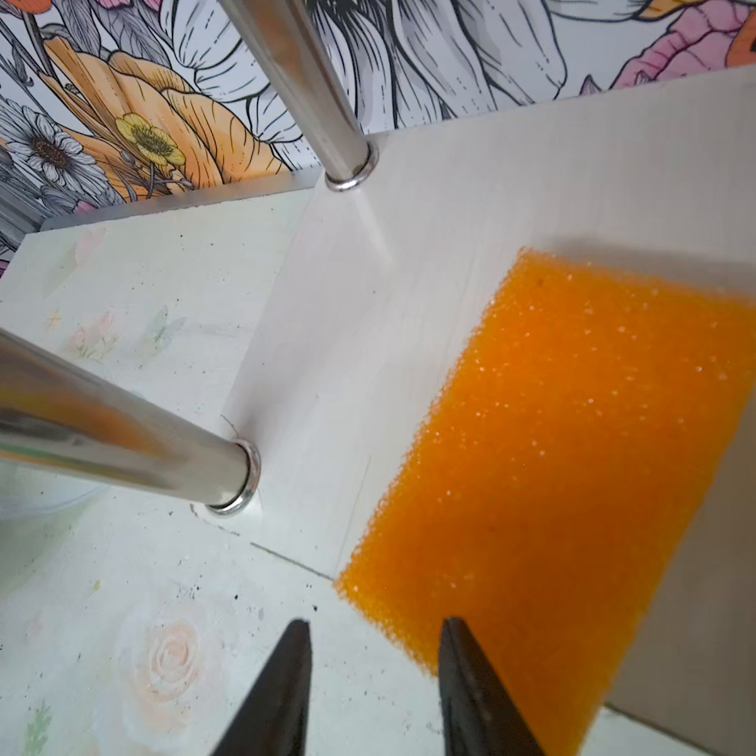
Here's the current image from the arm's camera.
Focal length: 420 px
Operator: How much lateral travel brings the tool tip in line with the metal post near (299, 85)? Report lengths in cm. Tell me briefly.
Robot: It's 3.4 cm left.
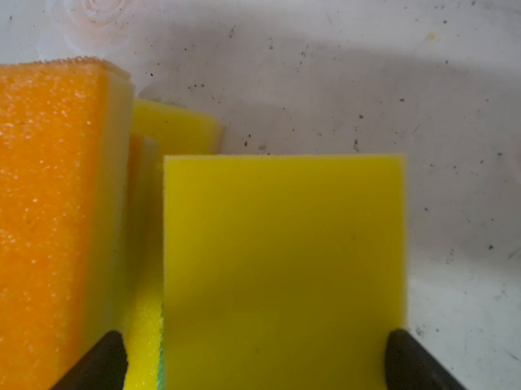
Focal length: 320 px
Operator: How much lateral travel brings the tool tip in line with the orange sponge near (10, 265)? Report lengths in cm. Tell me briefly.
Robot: It's 7.5 cm left.
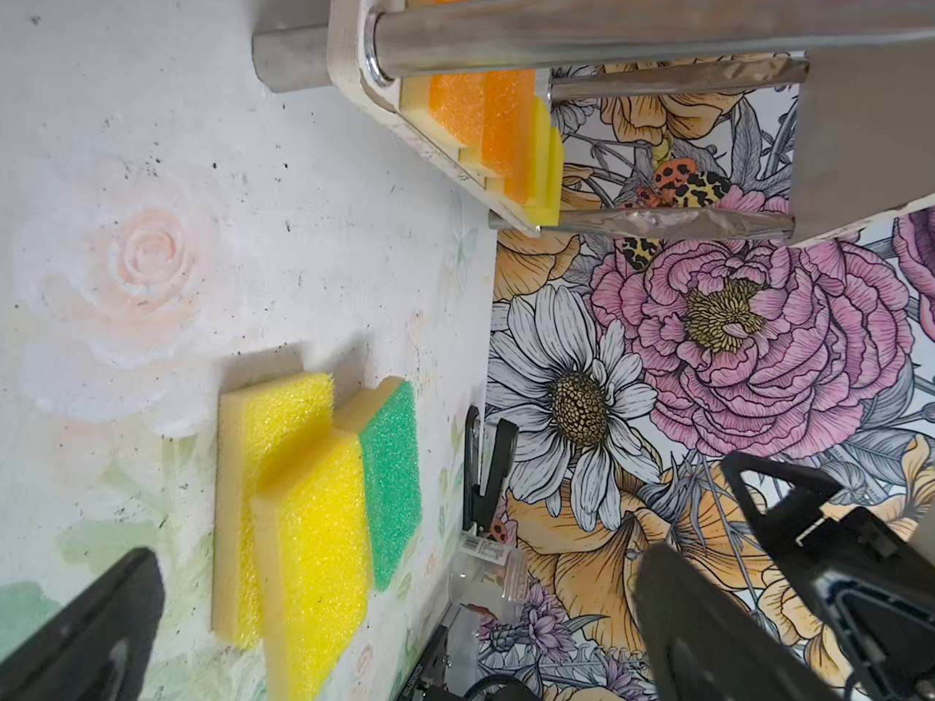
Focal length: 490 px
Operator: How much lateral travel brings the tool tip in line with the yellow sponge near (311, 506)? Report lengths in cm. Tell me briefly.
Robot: It's 4.5 cm left.
